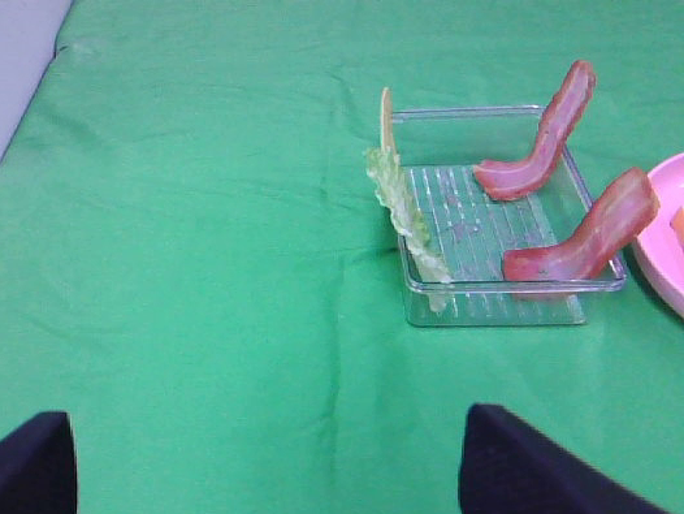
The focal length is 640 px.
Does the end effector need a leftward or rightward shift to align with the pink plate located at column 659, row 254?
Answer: Going by the photo, right.
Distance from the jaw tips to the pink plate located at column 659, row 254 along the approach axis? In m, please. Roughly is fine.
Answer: Looks like 0.33 meters.
